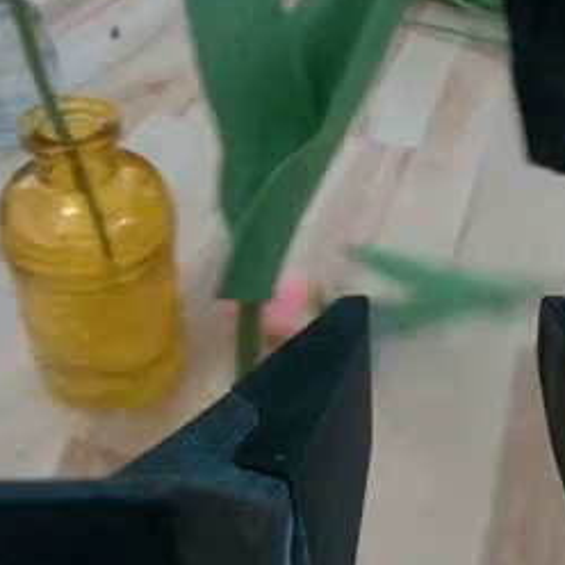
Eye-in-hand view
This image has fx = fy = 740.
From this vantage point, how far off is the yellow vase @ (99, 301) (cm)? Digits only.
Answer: 27.3
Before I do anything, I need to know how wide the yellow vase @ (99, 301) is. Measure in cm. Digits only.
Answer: 5.8
